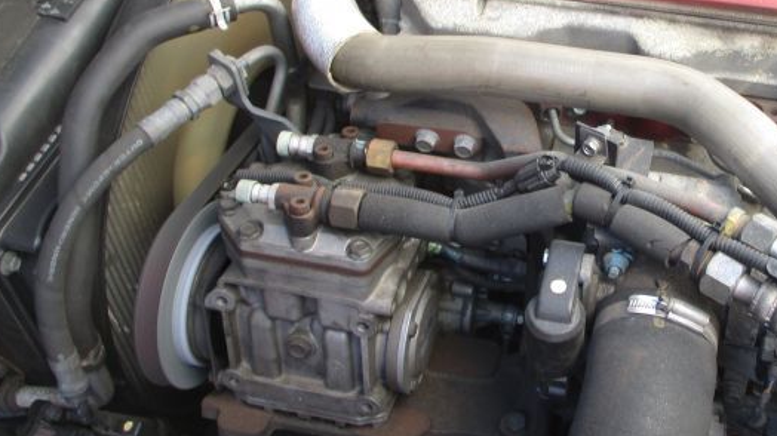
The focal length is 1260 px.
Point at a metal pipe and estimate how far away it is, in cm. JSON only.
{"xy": [574, 89], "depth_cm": 90.2}
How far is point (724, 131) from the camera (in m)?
0.870
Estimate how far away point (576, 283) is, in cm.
84.3
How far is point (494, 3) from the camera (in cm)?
97.9
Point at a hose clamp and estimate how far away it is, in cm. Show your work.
Location: (672, 315)
Edge pixels: (599, 315), (716, 328)
Apparent size = √((716 - 599)² + (328 - 315)²) = 118 px
Real size ≈ 7.9 cm
Distance = focal length × real size / apparent size = 1260 × 7.9 / 118 = 84.4 cm
